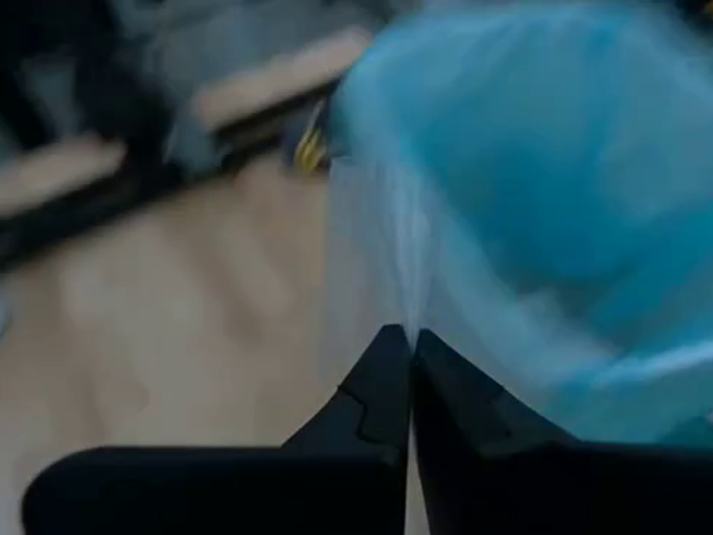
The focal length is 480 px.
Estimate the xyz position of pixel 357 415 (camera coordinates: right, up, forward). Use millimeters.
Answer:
(0, -21, 66)

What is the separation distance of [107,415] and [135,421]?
0.030 m

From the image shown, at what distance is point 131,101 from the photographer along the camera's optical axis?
0.522m

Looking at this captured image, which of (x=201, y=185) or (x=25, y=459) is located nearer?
(x=25, y=459)

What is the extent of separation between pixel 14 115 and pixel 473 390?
123.5 cm

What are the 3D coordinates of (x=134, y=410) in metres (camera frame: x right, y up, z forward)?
(-0.206, -0.133, 0.445)

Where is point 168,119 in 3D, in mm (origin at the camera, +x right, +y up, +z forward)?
(-217, 172, 555)

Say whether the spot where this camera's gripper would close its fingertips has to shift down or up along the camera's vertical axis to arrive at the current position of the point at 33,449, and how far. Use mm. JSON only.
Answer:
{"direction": "down", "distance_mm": 144}

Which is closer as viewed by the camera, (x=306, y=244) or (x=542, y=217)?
(x=542, y=217)

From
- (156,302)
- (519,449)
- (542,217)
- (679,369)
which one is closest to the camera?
(519,449)

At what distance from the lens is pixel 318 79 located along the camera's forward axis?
26.49 inches

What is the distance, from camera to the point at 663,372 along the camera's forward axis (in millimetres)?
159

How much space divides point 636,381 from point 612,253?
20.9 cm

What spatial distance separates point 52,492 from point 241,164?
0.653 m

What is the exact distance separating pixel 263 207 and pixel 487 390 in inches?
22.01

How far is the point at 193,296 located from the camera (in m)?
0.521

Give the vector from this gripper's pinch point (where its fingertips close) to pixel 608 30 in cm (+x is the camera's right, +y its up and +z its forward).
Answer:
(15.0, 17.4, 19.2)

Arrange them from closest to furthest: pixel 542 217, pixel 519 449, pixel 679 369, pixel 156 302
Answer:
pixel 519 449
pixel 679 369
pixel 542 217
pixel 156 302

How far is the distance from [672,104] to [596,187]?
0.234 feet

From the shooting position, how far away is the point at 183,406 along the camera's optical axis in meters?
0.445

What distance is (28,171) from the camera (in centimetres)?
60.5

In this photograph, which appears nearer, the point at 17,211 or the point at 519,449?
the point at 519,449

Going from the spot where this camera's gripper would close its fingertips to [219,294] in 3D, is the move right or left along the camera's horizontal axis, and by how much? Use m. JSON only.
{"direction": "left", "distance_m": 0.163}

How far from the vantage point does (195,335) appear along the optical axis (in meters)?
0.491

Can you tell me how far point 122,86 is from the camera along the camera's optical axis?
1.674 feet

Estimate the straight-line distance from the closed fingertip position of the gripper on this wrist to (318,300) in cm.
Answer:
40.4

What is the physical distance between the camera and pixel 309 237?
0.567 m
